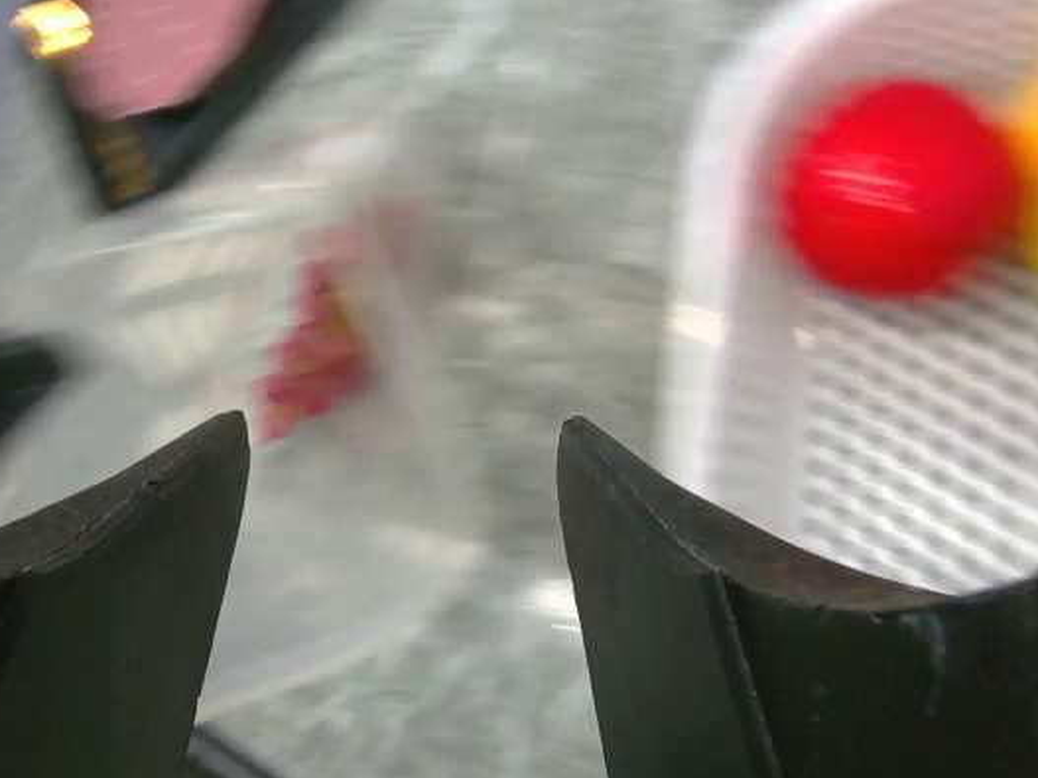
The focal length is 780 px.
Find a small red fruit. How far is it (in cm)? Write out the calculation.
Location: (903, 186)
Edges: (833, 109), (959, 270)
Size in pixels = √((959 - 833)² + (270 - 109)²) = 204 px
Physical size ≈ 6.9 cm
Depth = focal length · physical size / size in pixels = 780 · 6.9 / 204 = 26.4 cm
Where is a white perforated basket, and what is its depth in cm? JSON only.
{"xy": [867, 430], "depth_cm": 30.5}
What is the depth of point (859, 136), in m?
0.26
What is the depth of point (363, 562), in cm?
42.7
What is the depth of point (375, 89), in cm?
46.6
